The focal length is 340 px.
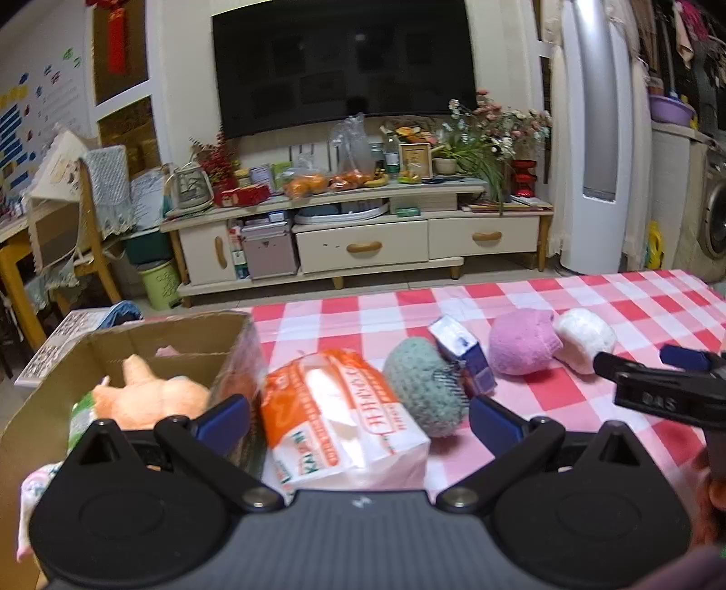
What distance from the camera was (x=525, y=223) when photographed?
134.9 cm

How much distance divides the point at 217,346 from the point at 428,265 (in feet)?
4.039

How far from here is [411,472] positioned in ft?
0.630

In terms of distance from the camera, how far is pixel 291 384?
23.4 cm

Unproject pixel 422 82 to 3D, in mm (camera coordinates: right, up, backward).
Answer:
(275, 1067, -1242)

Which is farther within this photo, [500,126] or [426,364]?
[500,126]

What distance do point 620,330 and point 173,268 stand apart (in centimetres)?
170.8

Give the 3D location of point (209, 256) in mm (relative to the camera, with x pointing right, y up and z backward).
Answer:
(-681, 275, -1388)

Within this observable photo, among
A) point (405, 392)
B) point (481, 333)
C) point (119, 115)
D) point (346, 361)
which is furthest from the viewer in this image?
point (119, 115)

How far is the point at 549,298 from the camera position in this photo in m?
0.440

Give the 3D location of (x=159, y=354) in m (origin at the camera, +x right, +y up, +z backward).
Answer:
(-0.203, -0.037, -0.296)

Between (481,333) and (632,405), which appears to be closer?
(632,405)

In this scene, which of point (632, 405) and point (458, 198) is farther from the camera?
point (458, 198)

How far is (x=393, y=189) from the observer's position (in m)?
1.281

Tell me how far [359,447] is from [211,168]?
1.570 metres

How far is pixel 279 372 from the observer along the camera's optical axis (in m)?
0.259

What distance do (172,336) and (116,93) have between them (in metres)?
1.846

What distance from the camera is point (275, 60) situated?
3.783 ft

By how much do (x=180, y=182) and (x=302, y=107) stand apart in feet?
2.165

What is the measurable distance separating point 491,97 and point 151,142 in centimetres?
175.9

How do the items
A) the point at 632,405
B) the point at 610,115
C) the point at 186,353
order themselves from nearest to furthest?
the point at 632,405 < the point at 186,353 < the point at 610,115

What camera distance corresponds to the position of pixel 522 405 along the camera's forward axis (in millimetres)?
284

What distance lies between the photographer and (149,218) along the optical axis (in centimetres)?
141.5
